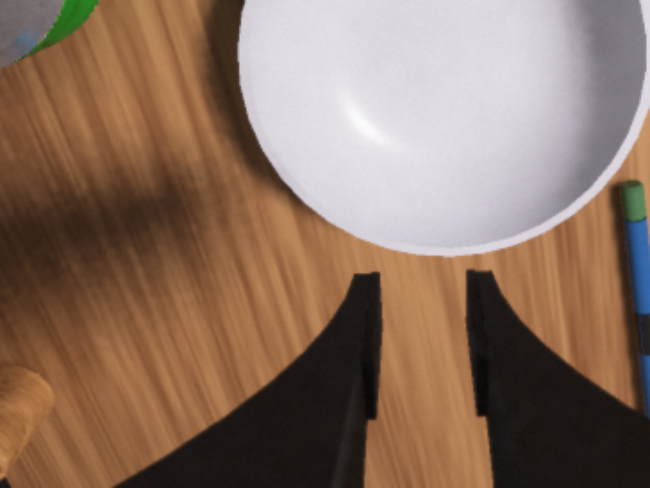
The bowl at (447, 50) lies at roughly 8.1 inches from the camera.
The point at (370, 149) lies at roughly 8.8 inches from the camera.
The estimated depth of the point at (540, 40) from the camera is 7.9 inches.
The pen at (643, 297) has a depth from the camera of 9.3 inches.
The camera is separated from the point at (115, 108) by 9.4 inches.
Going straight from the bowl at (447, 50) to the pen at (643, 297) covers 4.6 inches.
